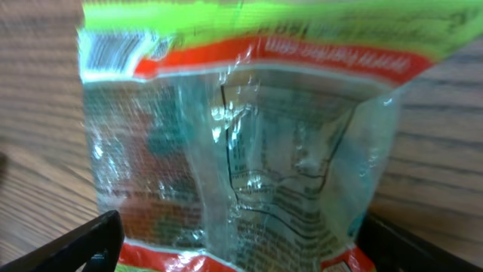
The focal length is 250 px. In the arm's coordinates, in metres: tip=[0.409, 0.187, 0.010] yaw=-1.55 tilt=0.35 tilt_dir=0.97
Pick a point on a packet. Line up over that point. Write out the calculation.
Packet: at (242, 93)
Where the gripper would land: (239, 222)
Error right in the image: about -0.001 m
Error up in the image: about 0.050 m
Image right, in the arm's axes = (cos(yaw), sin(yaw)) = (cos(-1.55), sin(-1.55)) = (0.021, -1.000)
Image up, in the arm's axes = (-sin(yaw), cos(yaw)) = (1.000, 0.021)
Move = error right * image right + error up * image up = -0.001 * (0.021, -1.000) + 0.050 * (1.000, 0.021) = (0.050, 0.002) m
New position = tip + move = (0.409, 0.187) + (0.050, 0.002) = (0.459, 0.189) m
Distance to move = sqrt(0.050^2 + 0.002^2) = 0.050 m
Lined up before moving (within 0.02 m)? 0.050 >= 0.02, so no
